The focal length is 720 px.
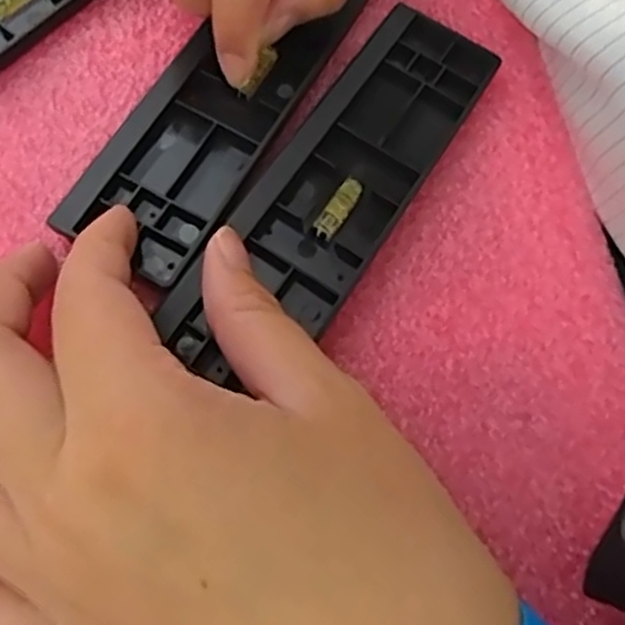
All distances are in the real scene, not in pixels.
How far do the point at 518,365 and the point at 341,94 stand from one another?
0.10 m

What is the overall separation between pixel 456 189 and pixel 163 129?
0.10 meters

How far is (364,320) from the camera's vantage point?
0.22 m

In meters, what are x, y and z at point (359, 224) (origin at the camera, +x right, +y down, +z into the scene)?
(0.015, -0.028, 0.221)

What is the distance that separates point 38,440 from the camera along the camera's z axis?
15.0 cm

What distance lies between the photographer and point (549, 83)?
248mm

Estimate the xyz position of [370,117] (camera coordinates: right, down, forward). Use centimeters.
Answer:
(1.9, -6.5, 23.2)

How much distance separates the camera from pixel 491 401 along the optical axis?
21.4 cm

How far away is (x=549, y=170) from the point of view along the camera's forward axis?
237 mm

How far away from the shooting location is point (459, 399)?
0.21 meters

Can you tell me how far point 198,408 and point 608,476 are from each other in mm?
128

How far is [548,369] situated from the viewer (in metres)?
0.22

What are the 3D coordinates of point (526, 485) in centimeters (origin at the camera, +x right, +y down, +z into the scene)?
(5.9, 4.6, 20.9)

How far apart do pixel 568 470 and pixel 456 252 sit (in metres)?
0.07

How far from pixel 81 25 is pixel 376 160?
0.11 m

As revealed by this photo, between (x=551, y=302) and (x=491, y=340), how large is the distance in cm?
2.4

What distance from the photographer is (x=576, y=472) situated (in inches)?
8.28

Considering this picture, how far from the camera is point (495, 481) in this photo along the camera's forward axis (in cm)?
20.8
